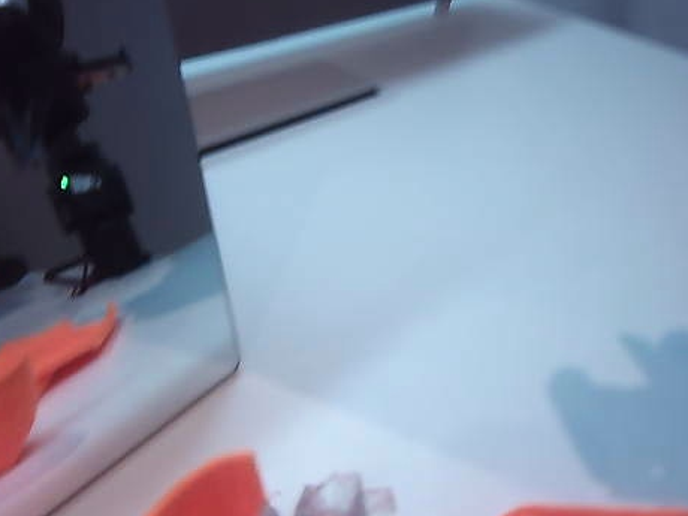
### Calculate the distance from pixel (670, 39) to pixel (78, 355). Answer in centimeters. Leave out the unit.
109.9

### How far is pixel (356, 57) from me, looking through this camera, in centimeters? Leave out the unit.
82.8

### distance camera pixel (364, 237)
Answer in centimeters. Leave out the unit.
52.1

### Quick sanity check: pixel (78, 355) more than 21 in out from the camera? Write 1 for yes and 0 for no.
0

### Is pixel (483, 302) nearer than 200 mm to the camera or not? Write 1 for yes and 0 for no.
0

